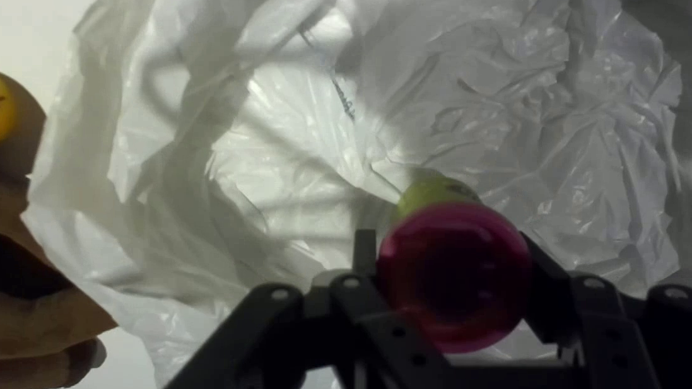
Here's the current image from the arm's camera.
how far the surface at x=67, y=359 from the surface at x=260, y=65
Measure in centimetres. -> 20.1
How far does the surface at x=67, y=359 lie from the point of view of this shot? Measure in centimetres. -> 26.1
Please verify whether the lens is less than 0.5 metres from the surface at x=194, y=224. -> Yes.
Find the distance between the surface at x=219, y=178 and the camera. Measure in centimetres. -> 21.4
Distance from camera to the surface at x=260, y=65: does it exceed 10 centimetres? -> Yes.
